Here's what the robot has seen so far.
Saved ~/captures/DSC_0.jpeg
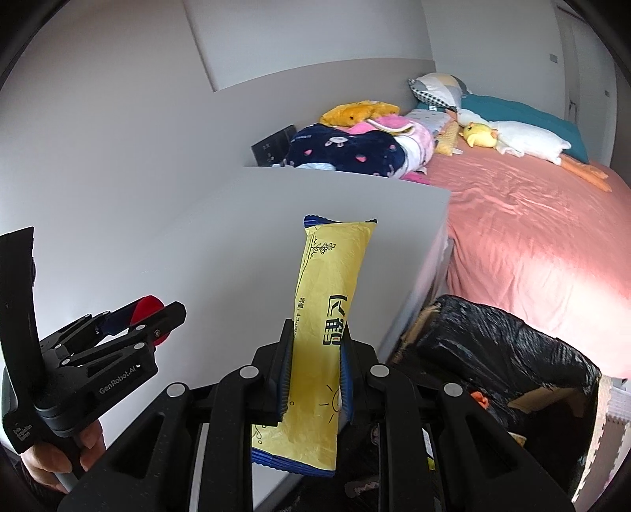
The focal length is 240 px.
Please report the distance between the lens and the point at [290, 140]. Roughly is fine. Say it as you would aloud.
six hundred forty-five millimetres
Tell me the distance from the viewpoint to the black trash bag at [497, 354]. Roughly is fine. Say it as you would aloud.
two hundred fifty-nine millimetres
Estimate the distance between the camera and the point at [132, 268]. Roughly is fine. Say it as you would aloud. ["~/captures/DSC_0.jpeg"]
three hundred seventy-seven millimetres
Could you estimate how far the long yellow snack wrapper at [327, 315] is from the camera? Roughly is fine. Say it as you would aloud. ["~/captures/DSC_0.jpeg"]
one hundred nine millimetres
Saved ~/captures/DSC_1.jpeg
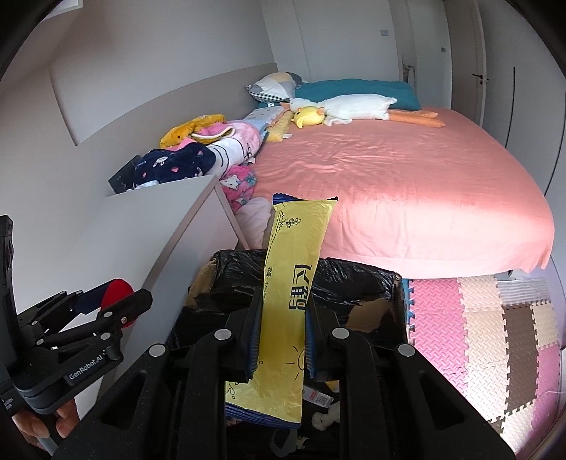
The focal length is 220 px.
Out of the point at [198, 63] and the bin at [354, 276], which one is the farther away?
the point at [198, 63]
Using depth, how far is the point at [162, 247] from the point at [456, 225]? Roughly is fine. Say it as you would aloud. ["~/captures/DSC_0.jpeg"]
seven hundred seventy-one millimetres
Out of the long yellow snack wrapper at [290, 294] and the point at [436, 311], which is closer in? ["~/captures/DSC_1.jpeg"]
the long yellow snack wrapper at [290, 294]
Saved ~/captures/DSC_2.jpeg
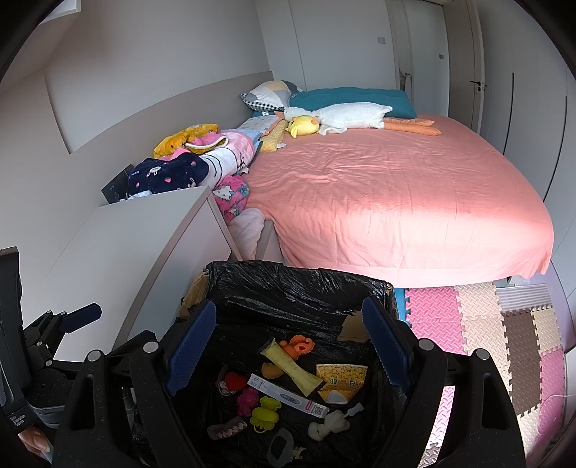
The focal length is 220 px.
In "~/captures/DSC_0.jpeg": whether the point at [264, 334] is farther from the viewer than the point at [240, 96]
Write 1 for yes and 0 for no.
0
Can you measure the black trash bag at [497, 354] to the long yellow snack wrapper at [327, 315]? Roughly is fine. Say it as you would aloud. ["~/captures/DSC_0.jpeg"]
three hundred thirteen millimetres
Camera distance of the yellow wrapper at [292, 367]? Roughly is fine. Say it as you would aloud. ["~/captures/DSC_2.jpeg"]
three hundred seventy-four millimetres
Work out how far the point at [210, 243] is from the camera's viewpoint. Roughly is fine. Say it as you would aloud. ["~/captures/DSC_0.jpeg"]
three hundred fifty-one millimetres
